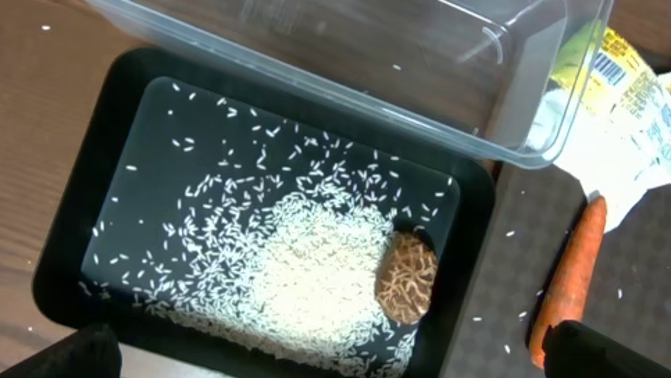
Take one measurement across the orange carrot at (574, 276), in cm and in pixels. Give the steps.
Physical span ≈ 13.8 cm
Edge pixels: (540, 367), (604, 198)
Apparent span = √((604 − 540)² + (367 − 198)²) = 181 px
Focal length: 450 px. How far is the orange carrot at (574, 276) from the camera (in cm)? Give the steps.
Depth = focal length × physical span / apparent span = 450 × 13.8 / 181 = 34.3 cm
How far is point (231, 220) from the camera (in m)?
0.33
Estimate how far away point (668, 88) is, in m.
0.34
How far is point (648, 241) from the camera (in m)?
0.36
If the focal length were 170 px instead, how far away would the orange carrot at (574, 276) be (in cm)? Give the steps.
Depth = focal length × physical span / apparent span = 170 × 13.8 / 181 = 13.0 cm
